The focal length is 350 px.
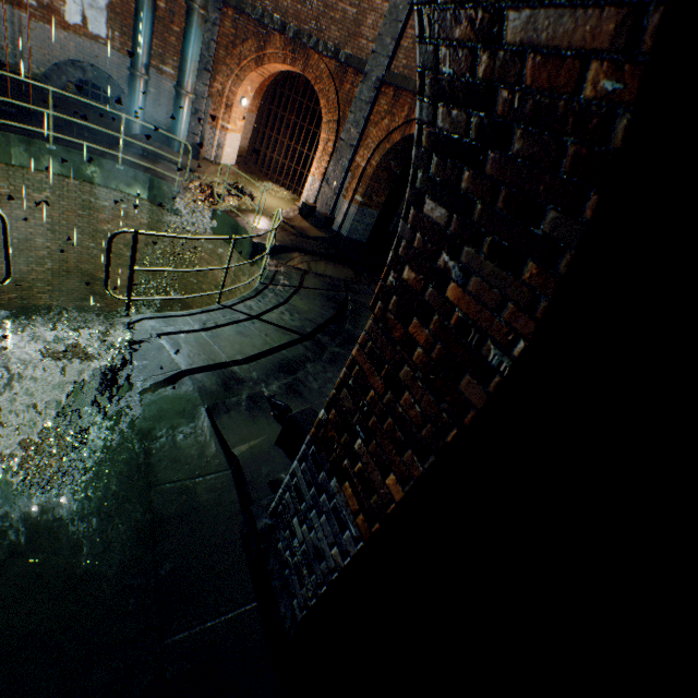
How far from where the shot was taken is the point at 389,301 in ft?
5.95

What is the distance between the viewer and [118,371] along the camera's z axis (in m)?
4.42

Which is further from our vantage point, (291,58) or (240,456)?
(291,58)

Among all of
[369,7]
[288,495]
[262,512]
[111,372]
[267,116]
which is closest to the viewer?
[288,495]

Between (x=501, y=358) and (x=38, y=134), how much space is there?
40.8 ft

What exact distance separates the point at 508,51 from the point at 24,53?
1488 centimetres

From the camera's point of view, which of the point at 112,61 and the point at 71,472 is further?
the point at 112,61

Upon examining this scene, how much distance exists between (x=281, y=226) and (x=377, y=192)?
3258 millimetres

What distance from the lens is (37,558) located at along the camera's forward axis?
2604mm

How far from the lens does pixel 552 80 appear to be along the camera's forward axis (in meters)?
0.81

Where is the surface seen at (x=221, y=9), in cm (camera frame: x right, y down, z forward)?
(-378, -1010, 1038)

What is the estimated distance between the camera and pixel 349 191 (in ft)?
36.7

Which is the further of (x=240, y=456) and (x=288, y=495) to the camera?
(x=240, y=456)

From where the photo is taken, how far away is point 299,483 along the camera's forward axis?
8.52 feet

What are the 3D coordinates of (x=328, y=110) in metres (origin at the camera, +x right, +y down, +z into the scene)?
(-0.63, -7.48, 10.95)

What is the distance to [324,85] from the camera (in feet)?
35.3

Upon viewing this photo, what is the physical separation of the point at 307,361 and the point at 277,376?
0.73m

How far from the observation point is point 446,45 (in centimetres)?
105

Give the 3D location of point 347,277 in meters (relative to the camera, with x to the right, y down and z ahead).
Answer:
(-0.05, -2.11, 10.32)

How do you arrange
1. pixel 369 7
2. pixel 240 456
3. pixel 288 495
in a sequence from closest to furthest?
1. pixel 288 495
2. pixel 240 456
3. pixel 369 7

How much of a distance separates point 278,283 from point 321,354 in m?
2.45

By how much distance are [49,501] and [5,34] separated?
474 inches

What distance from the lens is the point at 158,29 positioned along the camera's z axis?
414 inches
